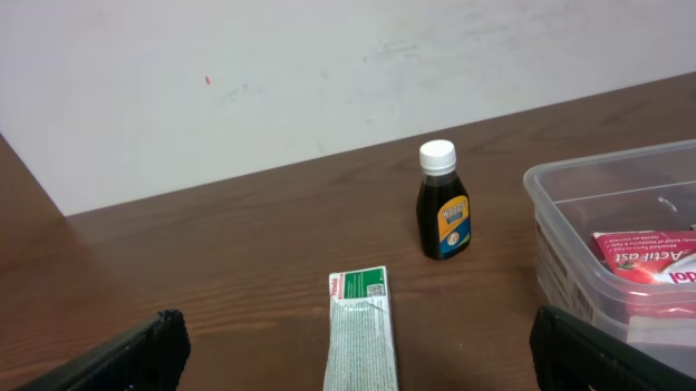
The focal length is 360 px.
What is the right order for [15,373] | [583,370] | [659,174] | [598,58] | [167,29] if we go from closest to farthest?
[583,370]
[659,174]
[15,373]
[167,29]
[598,58]

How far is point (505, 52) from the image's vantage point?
550 mm

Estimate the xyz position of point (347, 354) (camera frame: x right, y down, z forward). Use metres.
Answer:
(0.000, 0.110, 0.247)

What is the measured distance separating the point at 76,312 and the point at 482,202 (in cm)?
48.1

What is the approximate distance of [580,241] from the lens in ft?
0.643

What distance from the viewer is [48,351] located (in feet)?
1.199

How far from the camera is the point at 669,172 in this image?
26.2 cm

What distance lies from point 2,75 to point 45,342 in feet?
1.389

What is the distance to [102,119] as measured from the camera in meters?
0.581

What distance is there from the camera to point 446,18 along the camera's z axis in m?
0.523

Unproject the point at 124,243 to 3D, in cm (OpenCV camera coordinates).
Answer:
(-32.5, 7.0, 52.4)

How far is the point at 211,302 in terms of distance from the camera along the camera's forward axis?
0.373 meters

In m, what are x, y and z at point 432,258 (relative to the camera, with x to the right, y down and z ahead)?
(0.082, 0.062, 0.350)

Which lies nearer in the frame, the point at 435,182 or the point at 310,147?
the point at 435,182

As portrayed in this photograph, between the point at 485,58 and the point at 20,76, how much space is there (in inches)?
27.76

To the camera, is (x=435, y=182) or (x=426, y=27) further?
(x=426, y=27)

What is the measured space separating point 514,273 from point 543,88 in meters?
0.398

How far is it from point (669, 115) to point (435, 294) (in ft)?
1.460

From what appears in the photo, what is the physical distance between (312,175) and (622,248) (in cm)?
41.2

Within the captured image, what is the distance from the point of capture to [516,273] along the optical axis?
31.3 centimetres

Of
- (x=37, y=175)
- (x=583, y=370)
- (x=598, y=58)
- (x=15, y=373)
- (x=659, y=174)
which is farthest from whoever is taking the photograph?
(x=37, y=175)

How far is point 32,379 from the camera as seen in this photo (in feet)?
1.106

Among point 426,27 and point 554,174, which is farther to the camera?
point 426,27
